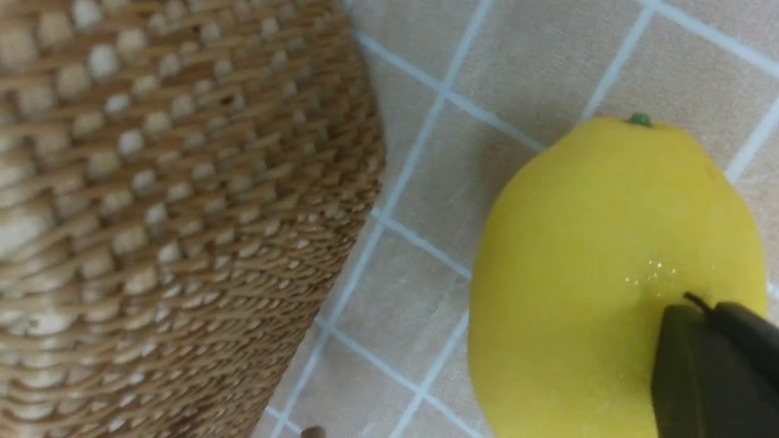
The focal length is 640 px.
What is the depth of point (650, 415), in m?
0.110
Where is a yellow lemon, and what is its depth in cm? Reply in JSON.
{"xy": [622, 230], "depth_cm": 10.8}
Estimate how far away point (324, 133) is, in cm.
15.4
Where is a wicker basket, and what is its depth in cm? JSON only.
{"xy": [192, 142], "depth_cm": 11.6}
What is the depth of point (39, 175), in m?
0.091
